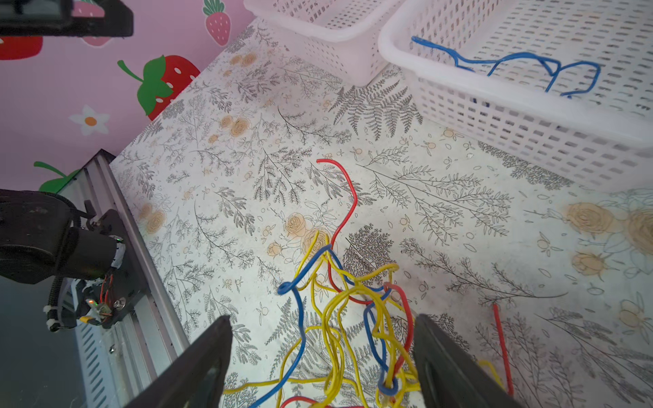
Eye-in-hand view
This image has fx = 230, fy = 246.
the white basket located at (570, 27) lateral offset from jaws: Right by 30 centimetres.
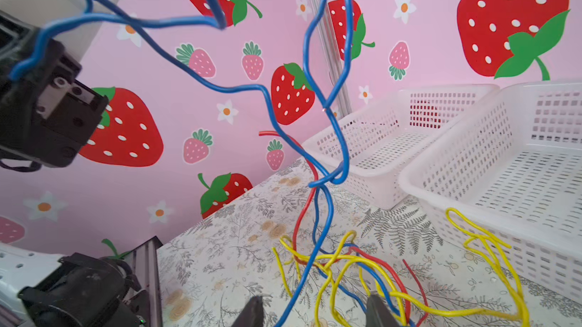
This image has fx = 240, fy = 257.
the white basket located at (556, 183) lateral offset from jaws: Right by 36 centimetres.
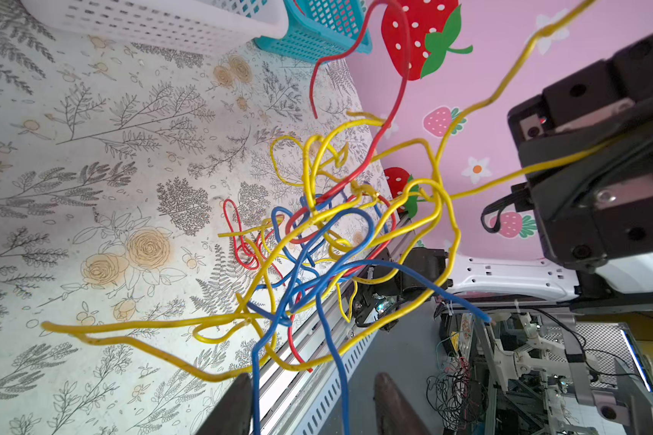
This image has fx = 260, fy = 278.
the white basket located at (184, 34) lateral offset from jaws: Left by 14 centimetres.
